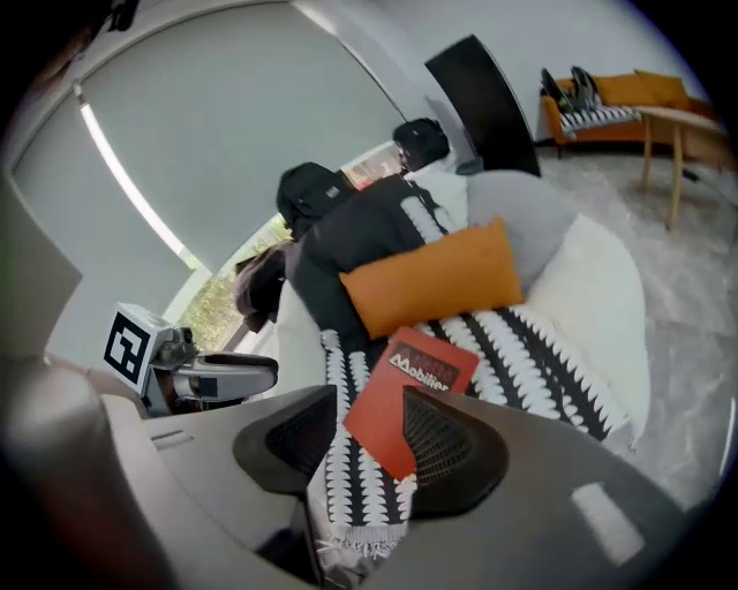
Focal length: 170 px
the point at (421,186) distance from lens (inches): 15.1
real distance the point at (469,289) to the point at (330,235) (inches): 15.0
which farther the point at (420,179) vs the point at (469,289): point at (420,179)
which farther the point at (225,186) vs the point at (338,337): point at (225,186)
